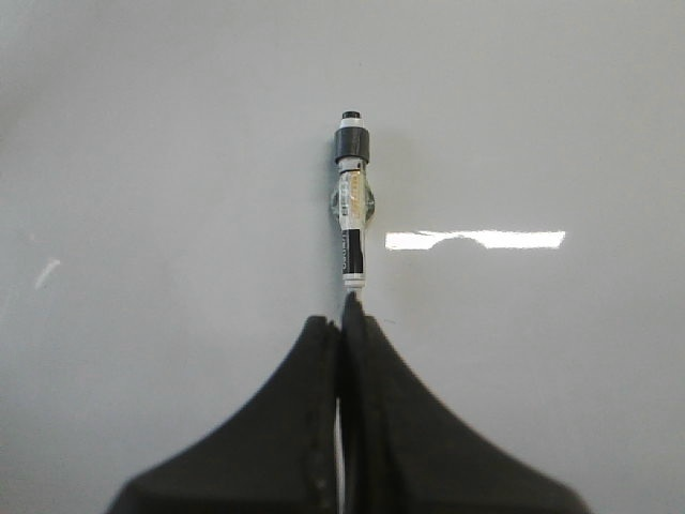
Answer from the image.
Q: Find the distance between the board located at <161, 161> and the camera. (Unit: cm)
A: 37.3
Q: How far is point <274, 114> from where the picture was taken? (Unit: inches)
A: 14.8
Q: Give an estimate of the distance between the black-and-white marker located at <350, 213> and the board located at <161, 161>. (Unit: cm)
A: 14.3
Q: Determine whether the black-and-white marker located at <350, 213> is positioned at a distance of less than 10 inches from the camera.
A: No
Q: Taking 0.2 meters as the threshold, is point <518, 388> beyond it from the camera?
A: Yes
